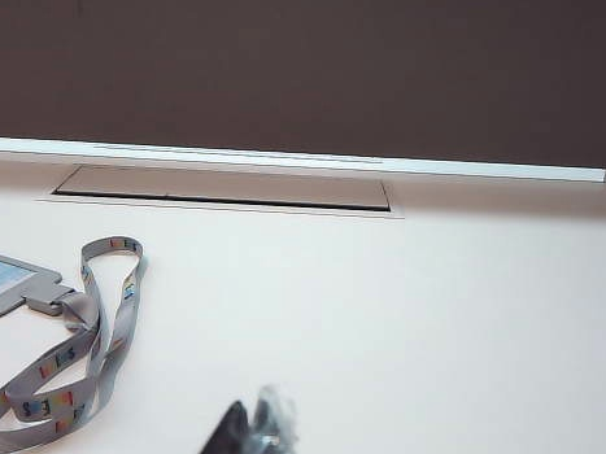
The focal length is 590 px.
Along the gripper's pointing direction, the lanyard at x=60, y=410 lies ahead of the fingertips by 0.15 meters.
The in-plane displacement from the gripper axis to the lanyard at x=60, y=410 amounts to 0.13 meters left and 0.20 meters down.
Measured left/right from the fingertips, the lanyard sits 0.13 meters left.
